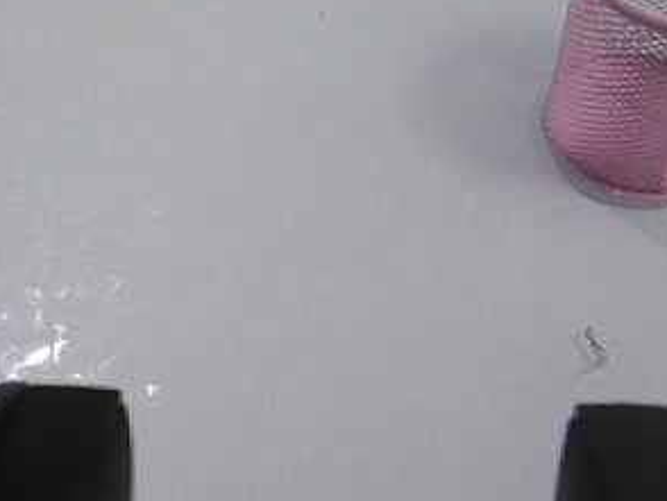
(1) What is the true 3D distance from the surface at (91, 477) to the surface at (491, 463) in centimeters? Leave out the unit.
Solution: 30.1
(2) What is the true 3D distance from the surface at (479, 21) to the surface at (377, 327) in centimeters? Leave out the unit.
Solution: 17.3
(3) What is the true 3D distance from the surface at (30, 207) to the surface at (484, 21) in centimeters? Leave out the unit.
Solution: 22.0
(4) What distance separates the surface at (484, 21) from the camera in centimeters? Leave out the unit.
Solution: 51.3
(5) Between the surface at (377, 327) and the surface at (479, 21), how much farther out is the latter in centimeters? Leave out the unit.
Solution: 9.4
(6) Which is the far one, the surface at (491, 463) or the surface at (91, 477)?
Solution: surface at (491, 463)
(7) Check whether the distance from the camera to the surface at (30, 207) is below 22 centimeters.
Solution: Nope
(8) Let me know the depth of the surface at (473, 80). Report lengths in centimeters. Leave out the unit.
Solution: 49.1
